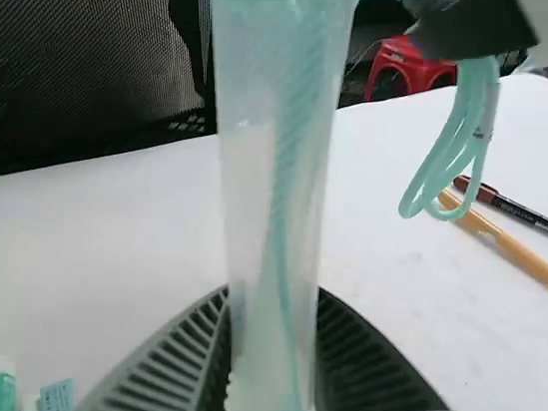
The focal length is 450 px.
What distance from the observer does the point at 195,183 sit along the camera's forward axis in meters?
0.426

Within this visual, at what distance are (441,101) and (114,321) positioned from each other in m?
0.473

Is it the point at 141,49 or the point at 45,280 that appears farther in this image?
the point at 141,49

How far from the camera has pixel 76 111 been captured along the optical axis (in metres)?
0.535

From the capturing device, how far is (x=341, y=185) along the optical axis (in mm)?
424

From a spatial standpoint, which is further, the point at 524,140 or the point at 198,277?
the point at 524,140

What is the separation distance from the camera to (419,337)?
0.285 metres

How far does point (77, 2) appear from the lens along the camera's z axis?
1.528 ft

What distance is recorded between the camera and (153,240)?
1.182ft

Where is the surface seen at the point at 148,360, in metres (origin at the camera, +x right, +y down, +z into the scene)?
(-0.025, 0.031, 0.091)

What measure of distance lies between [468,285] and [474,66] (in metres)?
0.191

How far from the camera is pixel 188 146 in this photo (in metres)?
0.480

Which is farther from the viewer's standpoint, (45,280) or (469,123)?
(45,280)

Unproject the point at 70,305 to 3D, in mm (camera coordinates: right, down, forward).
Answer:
(-137, 67, 306)

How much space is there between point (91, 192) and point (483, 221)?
0.341m

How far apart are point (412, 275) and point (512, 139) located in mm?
267

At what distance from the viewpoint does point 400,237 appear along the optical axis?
36.4 cm
